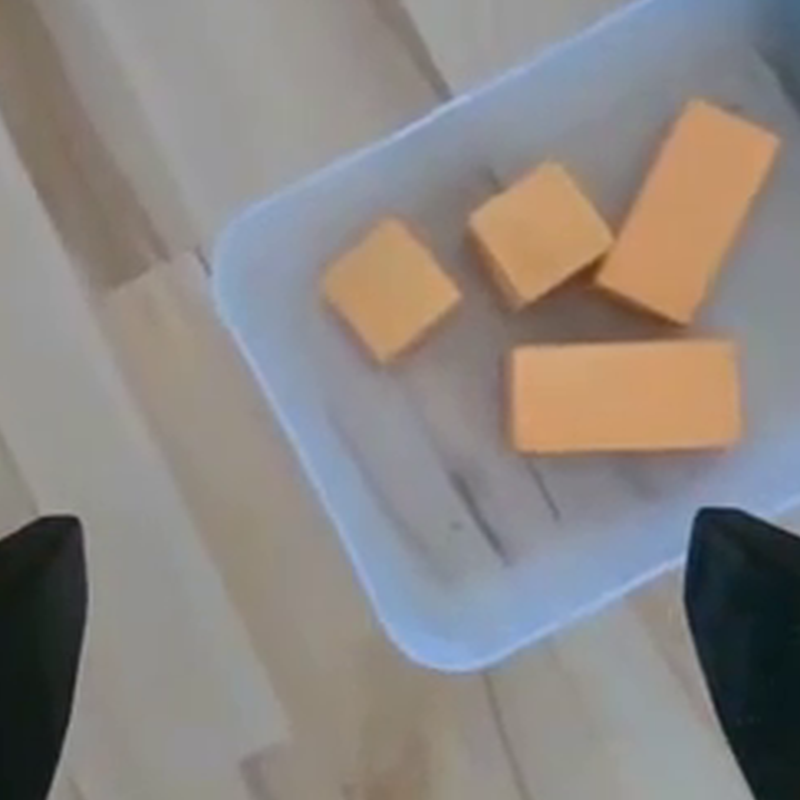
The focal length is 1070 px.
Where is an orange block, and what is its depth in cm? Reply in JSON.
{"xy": [686, 218], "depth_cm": 30.4}
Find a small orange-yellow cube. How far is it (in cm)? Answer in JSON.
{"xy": [393, 294], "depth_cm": 30.2}
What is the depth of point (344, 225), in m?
0.31
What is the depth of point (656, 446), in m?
0.29
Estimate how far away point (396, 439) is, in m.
0.33
